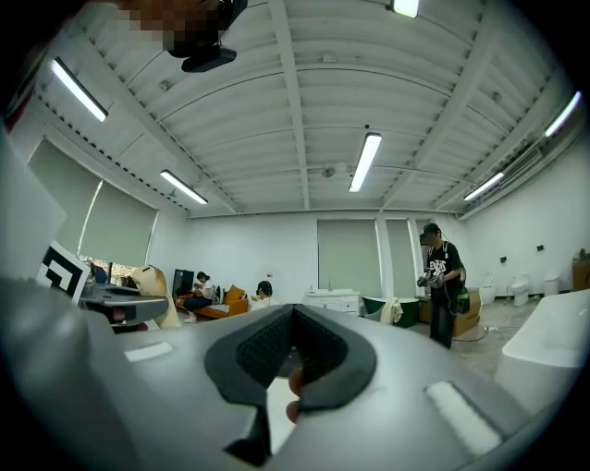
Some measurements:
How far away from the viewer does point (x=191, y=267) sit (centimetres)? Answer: 330.4 centimetres
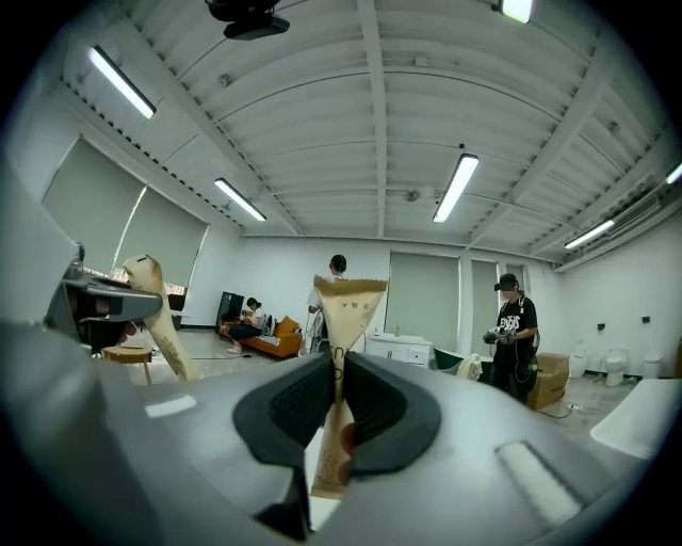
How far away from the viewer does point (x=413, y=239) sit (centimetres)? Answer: 294.3 centimetres
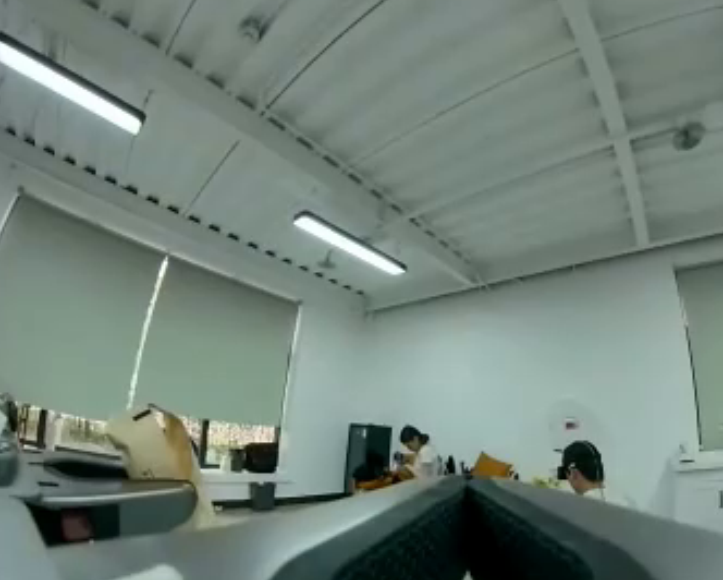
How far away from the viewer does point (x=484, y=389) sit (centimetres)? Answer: 309.6 centimetres
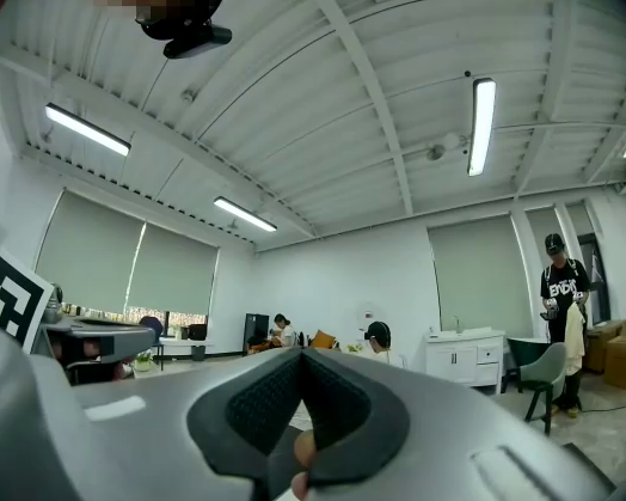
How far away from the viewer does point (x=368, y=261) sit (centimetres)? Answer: 305.8 centimetres
